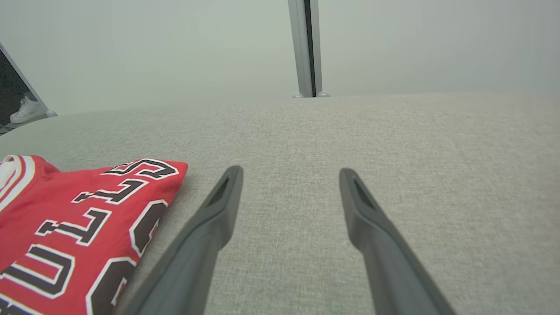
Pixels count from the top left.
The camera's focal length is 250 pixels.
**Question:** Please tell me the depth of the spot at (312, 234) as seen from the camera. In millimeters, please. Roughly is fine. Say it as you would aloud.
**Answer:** one hundred seventy-seven millimetres

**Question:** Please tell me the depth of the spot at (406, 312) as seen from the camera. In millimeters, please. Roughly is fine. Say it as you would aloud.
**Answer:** fifty-five millimetres

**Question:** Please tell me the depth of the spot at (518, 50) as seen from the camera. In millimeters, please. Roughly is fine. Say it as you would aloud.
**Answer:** five hundred three millimetres

